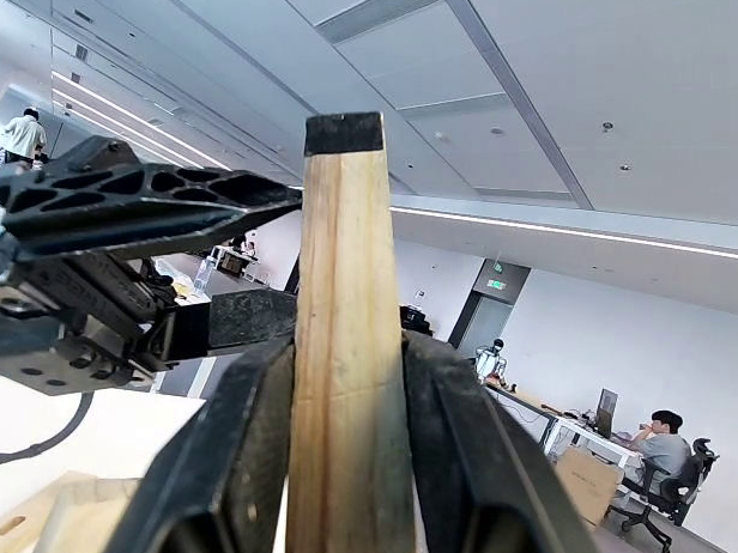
The tilted leg at 345,250 has a depth from the camera of 3.9 inches.
Point 58,214 and the tilted leg at 345,250 sit about 3.0 inches from each other.
Of point 522,447 and point 58,214, the camera is closer to point 522,447.
The distance of point 198,329 from point 24,524 is about 16.7 inches.
